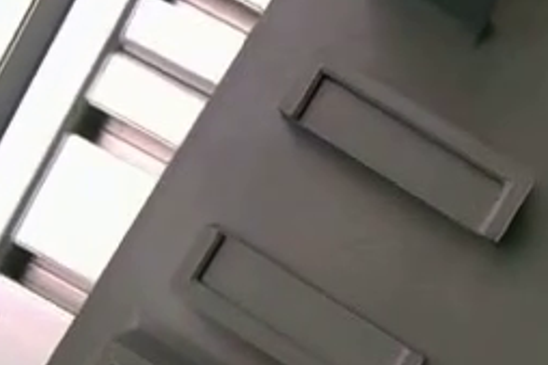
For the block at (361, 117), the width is 2 cm.
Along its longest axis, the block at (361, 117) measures 5 cm.
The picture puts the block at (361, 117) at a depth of 19 cm.
